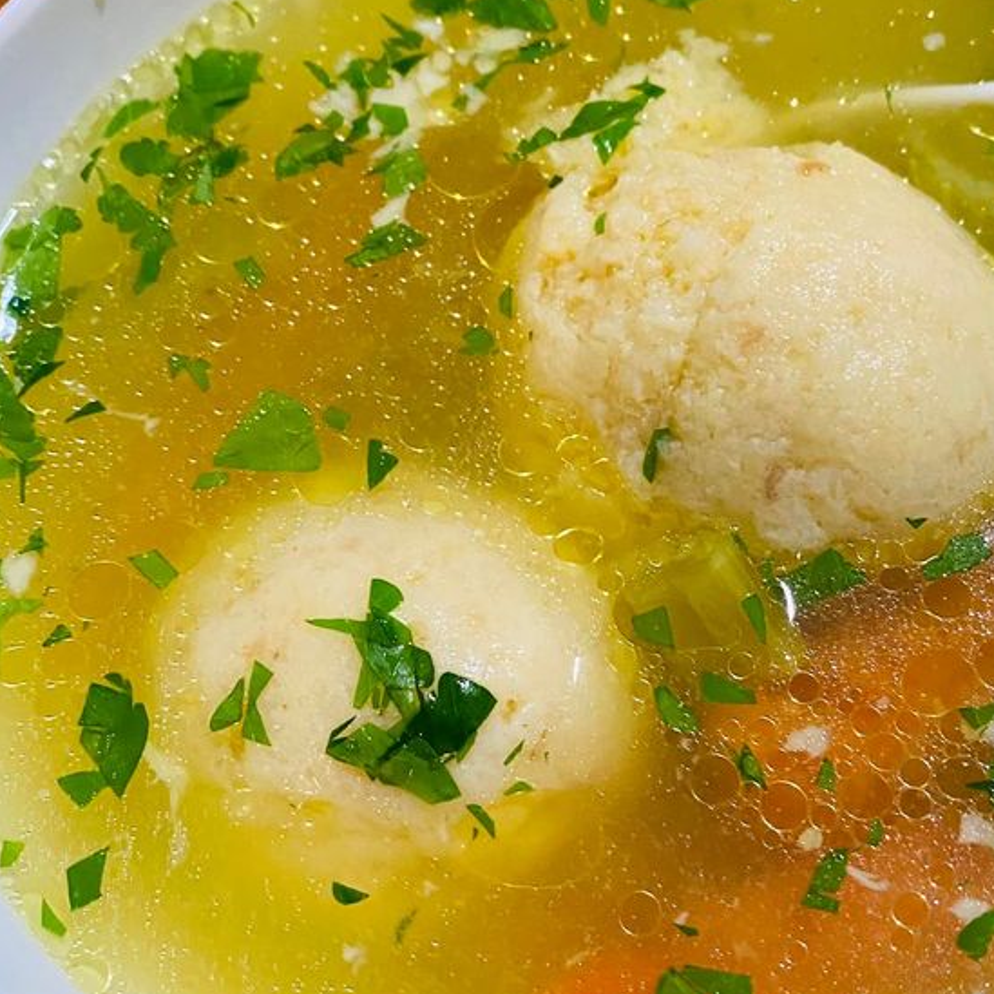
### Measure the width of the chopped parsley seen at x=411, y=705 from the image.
A grasp on the chopped parsley seen at x=411, y=705 requires a jaw opening of about 0.015 m.

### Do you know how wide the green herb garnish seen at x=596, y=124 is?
The green herb garnish seen at x=596, y=124 measures 0.007 m across.

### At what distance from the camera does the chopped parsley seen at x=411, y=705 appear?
The chopped parsley seen at x=411, y=705 has a depth from the camera of 0.188 m.

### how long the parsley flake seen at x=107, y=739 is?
The real-world length of the parsley flake seen at x=107, y=739 comes to approximately 0.014 m.

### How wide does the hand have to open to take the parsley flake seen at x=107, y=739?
Measured across, the parsley flake seen at x=107, y=739 comes to 0.007 m.

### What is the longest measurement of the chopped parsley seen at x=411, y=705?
Physically, the chopped parsley seen at x=411, y=705 is about 0.022 m in length.

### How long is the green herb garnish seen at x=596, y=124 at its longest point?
The longest visible dimension of the green herb garnish seen at x=596, y=124 is 0.018 m.

